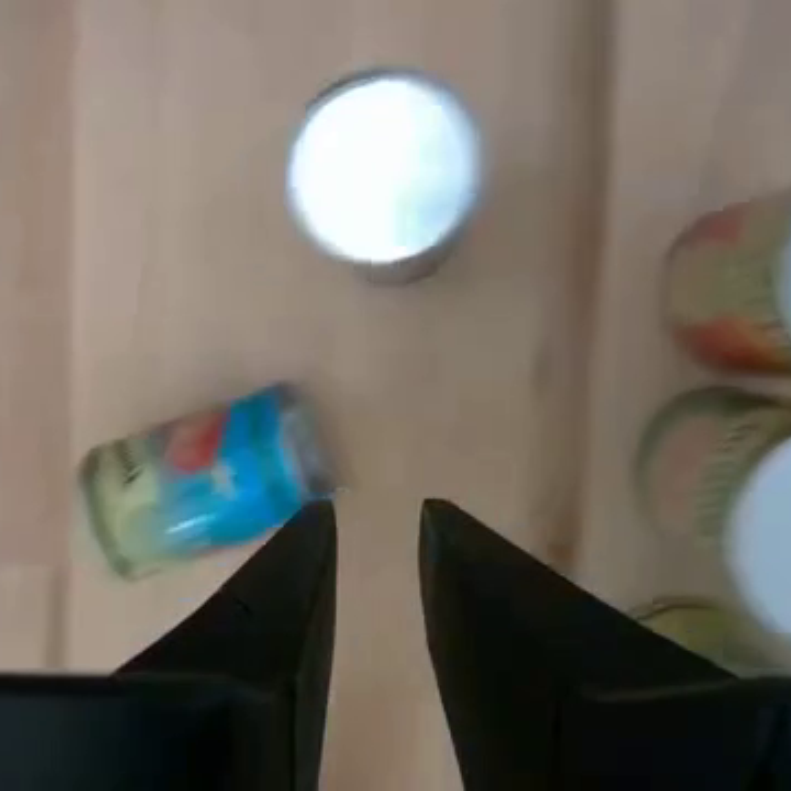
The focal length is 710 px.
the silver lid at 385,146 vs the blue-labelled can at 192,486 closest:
silver lid
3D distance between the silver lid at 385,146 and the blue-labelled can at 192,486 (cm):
15.5
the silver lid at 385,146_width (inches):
2.6
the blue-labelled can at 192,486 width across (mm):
58
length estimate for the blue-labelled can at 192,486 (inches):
4.1
